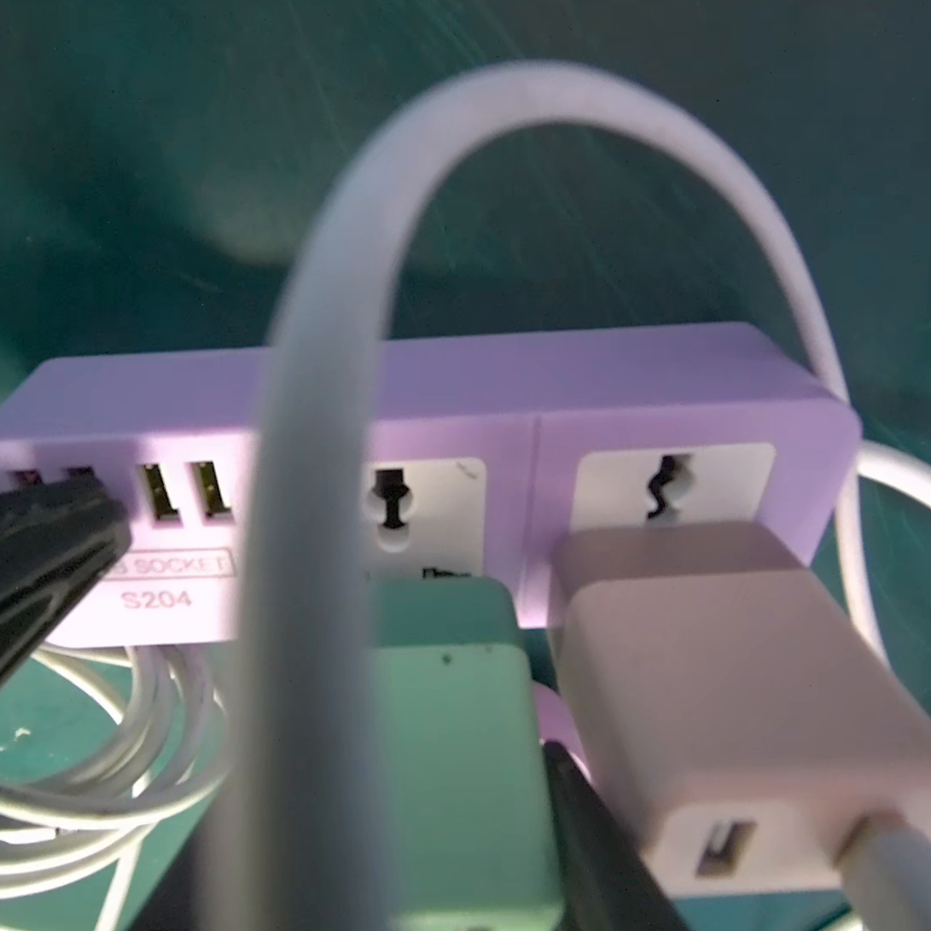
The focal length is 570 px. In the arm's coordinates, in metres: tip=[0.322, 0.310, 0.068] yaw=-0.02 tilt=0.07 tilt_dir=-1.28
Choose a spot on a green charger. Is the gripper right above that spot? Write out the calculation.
Green charger: pixel (468, 797)
Where the gripper would land: (408, 540)
Offset right in the picture ≈ 0.005 m
Offset up in the picture ≈ 0.021 m, ignoring height (the point only appears below the landing spot because of the viewpoint)
Picture right, in the arm's axes = (cos(yaw), sin(yaw)) = (cos(-0.02), sin(-0.02)) = (1.000, -0.020)
Picture up, in the arm's axes = (-sin(yaw), cos(yaw)) = (0.020, 1.000)
Move = offset right * picture right + offset up * picture up = 0.005 * (1.000, -0.020) + 0.021 * (0.020, 1.000) = (0.005, 0.021) m
Goal = tip + move = (0.322, 0.310) + (0.005, 0.021) = (0.327, 0.331) m
Distance to move = sqrt(0.005^2 + 0.021^2) = 0.022 m
Lined up (within 0.02 m)? 0.022 >= 0.02, so no
